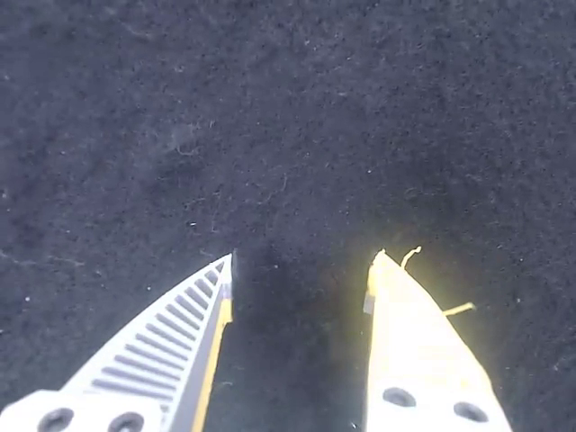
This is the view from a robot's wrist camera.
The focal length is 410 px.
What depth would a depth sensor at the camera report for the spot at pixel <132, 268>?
14.1 centimeters

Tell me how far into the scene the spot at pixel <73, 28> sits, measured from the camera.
13.5 centimeters

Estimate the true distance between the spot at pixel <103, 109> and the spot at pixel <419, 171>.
11.6 centimeters

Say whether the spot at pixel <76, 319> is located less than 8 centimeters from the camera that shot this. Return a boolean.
false

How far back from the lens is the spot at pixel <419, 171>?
15.7 centimeters

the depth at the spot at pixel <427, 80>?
15.7 centimeters

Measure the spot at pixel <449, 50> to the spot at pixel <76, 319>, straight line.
16.7 centimeters

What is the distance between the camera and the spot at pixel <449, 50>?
15.8 centimeters

